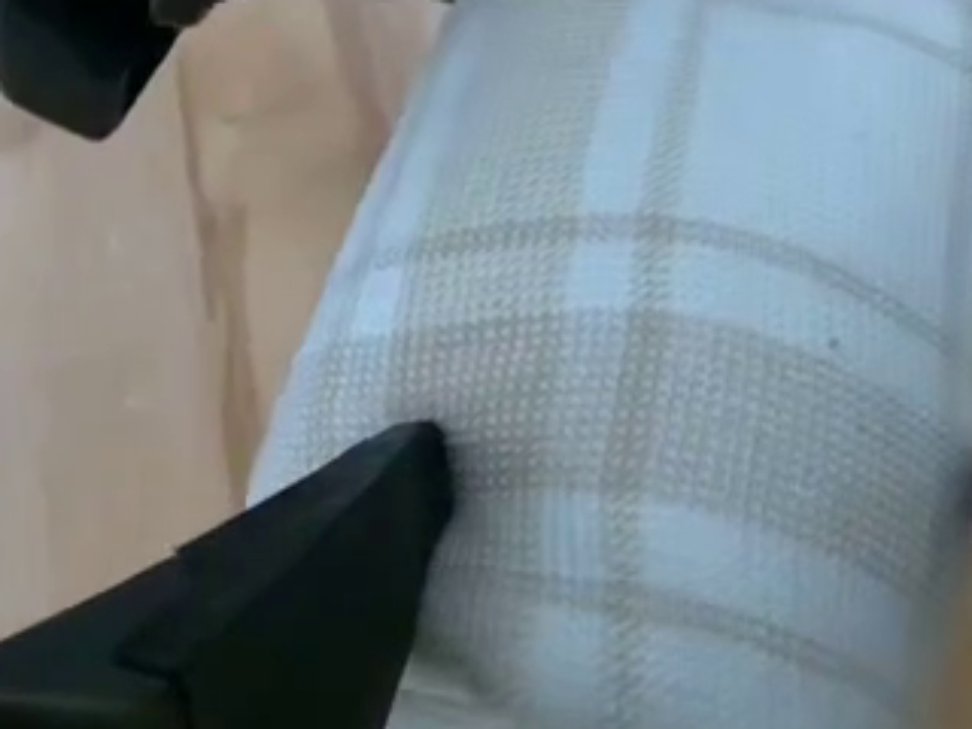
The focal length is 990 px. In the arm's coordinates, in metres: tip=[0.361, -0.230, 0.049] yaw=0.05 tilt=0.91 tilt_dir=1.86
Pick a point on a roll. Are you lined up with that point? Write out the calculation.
Roll: pixel (703, 284)
Where the gripper would land if lowered vertically: (710, 497)
Error right in the image ~ 0.003 m
Error up in the image ~ 0.021 m
Image right, in the arm's axes = (cos(yaw), sin(yaw)) = (cos(0.05), sin(0.05)) = (0.999, 0.050)
Image up, in the arm's axes = (-sin(yaw), cos(yaw)) = (-0.050, 0.999)
Move = error right * image right + error up * image up = 0.003 * (0.999, 0.050) + 0.021 * (-0.050, 0.999) = (0.002, 0.021) m
Goal = tip + move = (0.361, -0.230) + (0.002, 0.021) = (0.363, -0.209) m
Length of the move = sqrt(0.002**2 + 0.021**2) = 0.021 m
Lined up (within 0.02 m)? 0.021 >= 0.02, so no
